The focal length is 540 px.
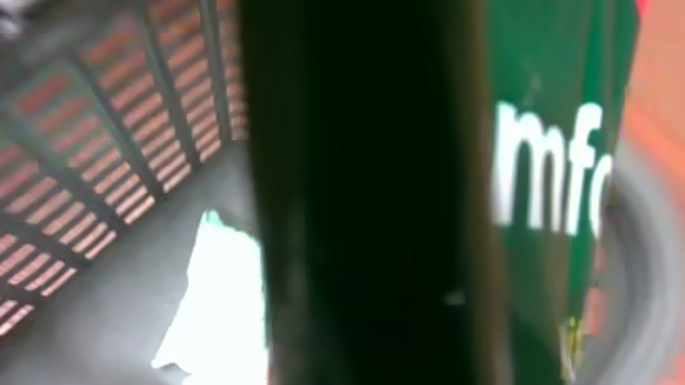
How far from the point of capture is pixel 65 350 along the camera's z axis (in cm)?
40.9

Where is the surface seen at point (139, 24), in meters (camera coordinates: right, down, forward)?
(-0.087, -0.073, 0.254)

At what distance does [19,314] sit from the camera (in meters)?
0.392

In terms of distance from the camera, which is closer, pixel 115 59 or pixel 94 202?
pixel 115 59

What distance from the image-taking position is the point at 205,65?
0.325 m

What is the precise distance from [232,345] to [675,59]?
0.503 m

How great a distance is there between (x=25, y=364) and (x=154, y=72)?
248mm

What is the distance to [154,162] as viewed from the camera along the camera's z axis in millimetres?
377

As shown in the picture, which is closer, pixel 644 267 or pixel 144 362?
pixel 644 267

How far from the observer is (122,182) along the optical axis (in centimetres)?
36.4

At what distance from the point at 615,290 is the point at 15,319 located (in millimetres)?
386

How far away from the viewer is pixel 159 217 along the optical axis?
440 mm

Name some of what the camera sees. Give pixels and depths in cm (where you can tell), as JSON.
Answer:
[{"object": "white packet", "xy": [220, 319], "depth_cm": 43.0}, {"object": "grey mesh basket", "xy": [45, 144]}, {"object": "dark green packet", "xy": [377, 227]}]

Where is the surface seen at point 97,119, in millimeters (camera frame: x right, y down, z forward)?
(-120, -36, 288)

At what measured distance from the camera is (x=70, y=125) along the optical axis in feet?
0.901

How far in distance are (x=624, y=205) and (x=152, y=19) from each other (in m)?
0.232

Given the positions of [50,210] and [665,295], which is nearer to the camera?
[665,295]

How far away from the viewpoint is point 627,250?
24.0 centimetres
